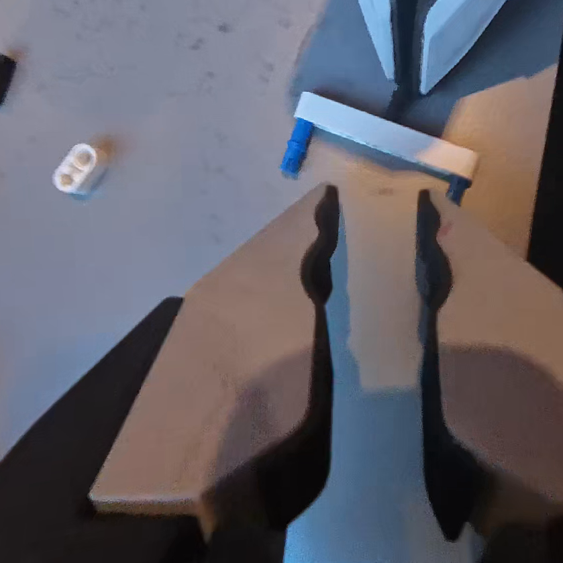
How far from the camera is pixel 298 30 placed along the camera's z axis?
161 millimetres

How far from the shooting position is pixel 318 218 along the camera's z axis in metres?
0.12

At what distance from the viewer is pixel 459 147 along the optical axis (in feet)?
0.48

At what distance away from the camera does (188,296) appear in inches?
3.92

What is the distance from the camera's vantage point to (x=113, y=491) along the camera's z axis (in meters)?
0.07

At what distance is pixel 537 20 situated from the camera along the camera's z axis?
144mm

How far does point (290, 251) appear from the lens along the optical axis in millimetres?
107

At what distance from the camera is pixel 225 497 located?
0.07 metres

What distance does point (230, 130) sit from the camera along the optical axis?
167 mm
